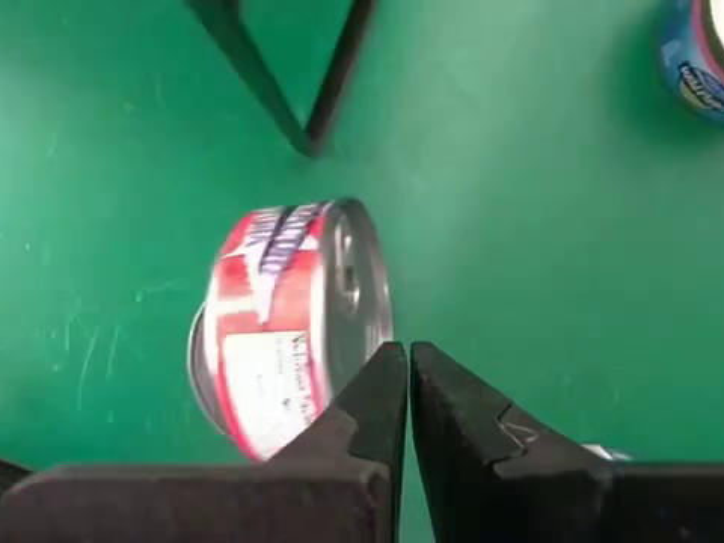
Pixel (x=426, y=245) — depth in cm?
about 23.3 cm

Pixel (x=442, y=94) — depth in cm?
about 23.0 cm

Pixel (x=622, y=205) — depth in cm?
about 23.0 cm

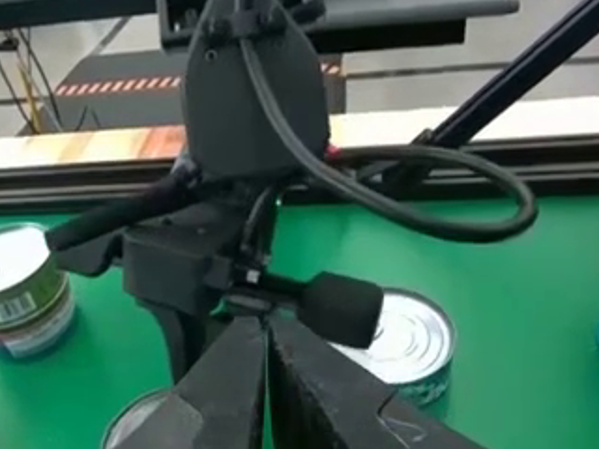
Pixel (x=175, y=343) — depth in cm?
about 33.2 cm

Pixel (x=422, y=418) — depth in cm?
about 7.0 cm

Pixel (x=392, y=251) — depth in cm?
about 51.0 cm

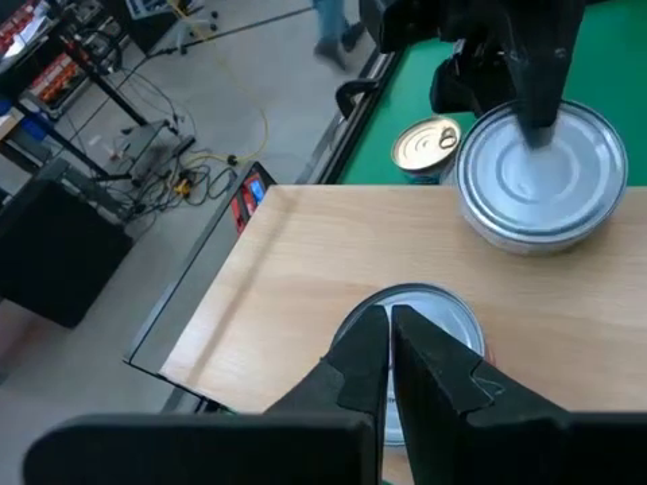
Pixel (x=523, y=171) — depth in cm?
about 22.5 cm

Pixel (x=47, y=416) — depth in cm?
about 210.7 cm

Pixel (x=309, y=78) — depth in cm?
about 277.5 cm

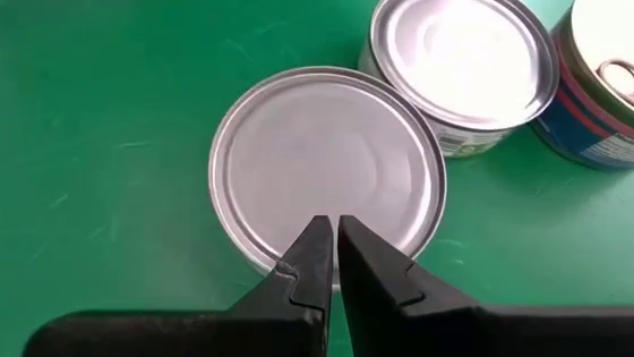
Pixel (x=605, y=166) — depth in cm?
about 18.7 cm

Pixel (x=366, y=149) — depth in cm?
about 13.9 cm

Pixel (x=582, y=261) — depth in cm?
about 17.9 cm

